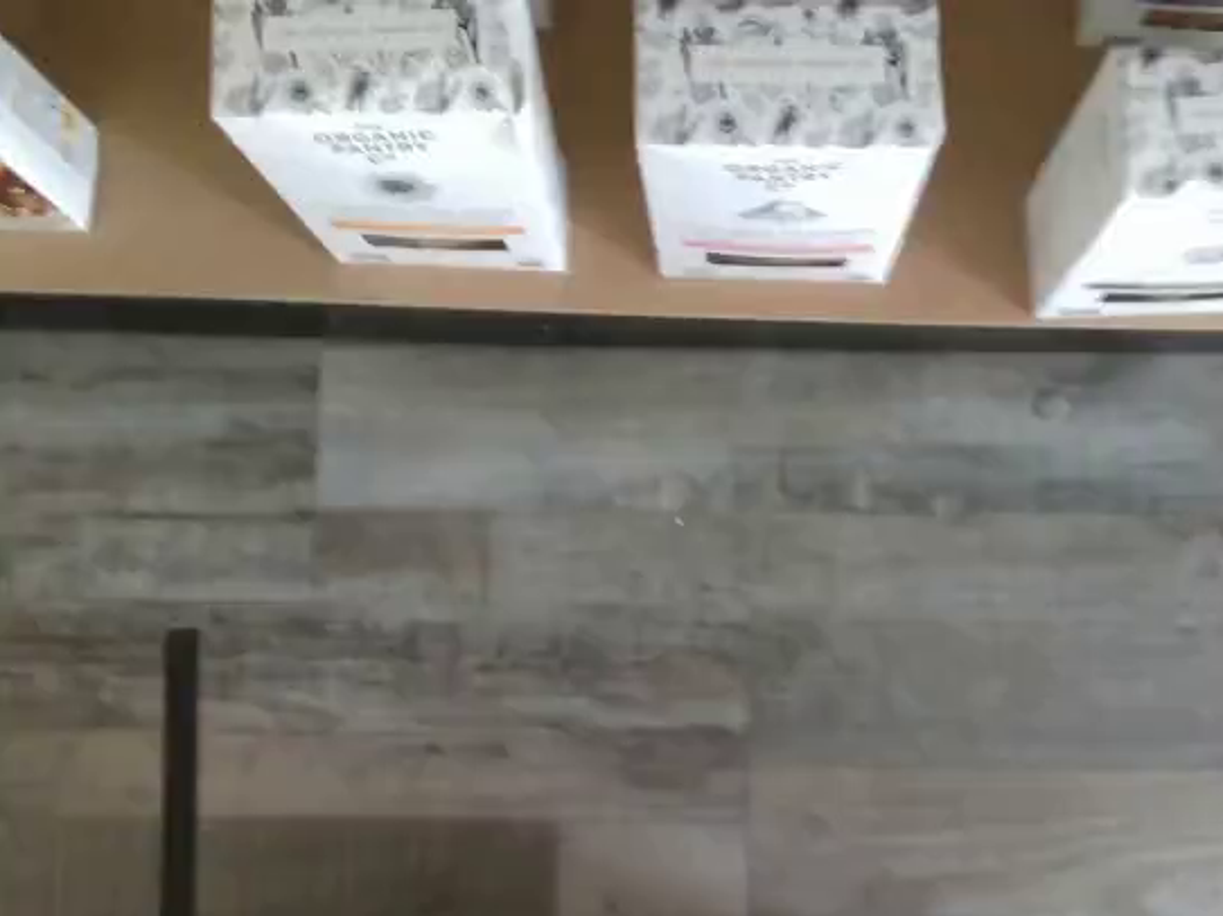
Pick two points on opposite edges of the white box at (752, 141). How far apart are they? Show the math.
Real span ~ 12.0 cm
Edge pixels: (639, 141), (942, 141)
Span in pixels = 942 - 639 = 303 px
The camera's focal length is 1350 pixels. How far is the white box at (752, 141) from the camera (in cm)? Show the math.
Depth = focal length * real span / span in pixels = 1350 * 12.0 / 303 = 53.5 cm
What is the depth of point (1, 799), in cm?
75.9
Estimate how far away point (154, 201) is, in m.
0.719
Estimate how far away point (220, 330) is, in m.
0.781
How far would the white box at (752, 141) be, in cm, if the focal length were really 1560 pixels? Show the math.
Depth = focal length * real span / span in pixels = 1560 * 12.0 / 303 = 61.8 cm
